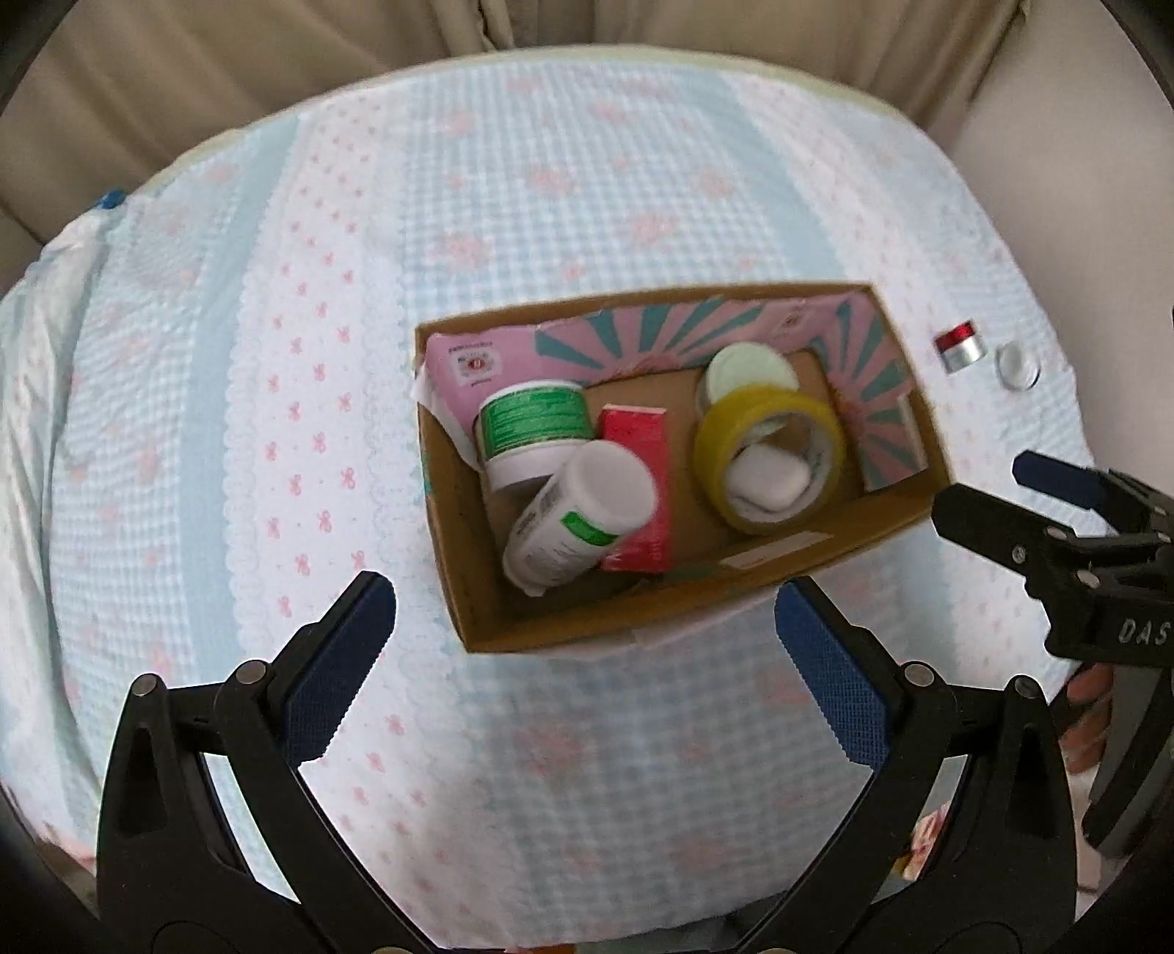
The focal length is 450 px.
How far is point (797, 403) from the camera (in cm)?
24.6
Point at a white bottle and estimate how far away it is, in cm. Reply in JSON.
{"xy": [601, 498], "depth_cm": 19.2}
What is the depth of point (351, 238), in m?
0.34
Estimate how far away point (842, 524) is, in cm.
24.8
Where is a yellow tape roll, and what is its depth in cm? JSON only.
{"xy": [723, 432], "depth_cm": 25.4}
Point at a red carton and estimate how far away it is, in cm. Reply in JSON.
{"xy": [637, 428], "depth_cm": 27.2}
